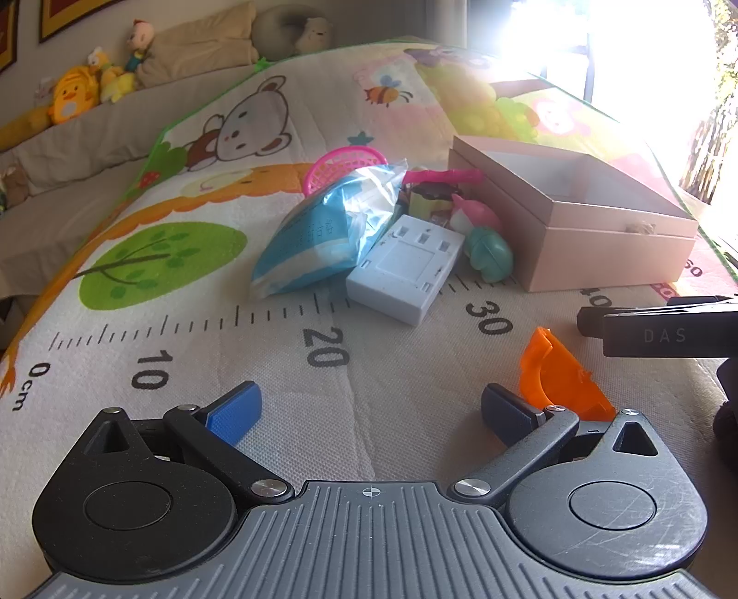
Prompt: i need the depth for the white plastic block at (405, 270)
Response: 20.1 centimetres

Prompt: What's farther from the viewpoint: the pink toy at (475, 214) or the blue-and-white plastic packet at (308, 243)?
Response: the pink toy

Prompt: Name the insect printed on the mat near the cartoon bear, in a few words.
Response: A cartoon bee

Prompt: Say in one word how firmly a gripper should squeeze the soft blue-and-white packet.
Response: Gently

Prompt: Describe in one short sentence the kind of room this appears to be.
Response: It looks like a living room with a sofa and a bright window.

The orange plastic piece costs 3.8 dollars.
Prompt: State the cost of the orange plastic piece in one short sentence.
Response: The orange plastic piece costs 3.8 dollars.

